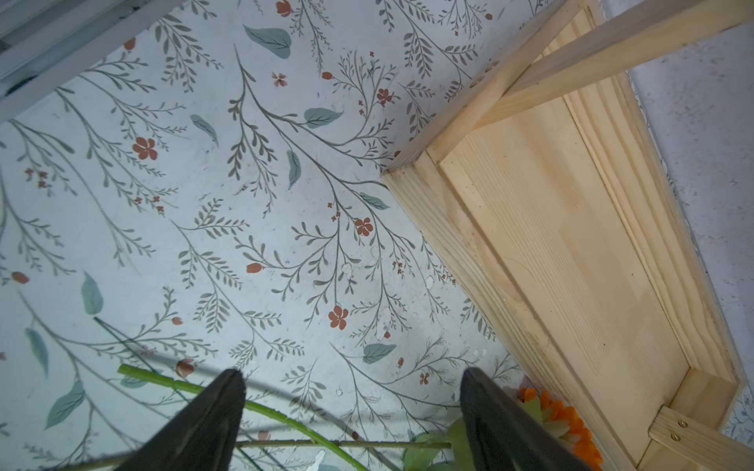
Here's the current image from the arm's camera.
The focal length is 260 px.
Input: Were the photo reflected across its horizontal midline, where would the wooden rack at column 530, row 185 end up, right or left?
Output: right
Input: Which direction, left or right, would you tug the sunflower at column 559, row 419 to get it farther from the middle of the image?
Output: right
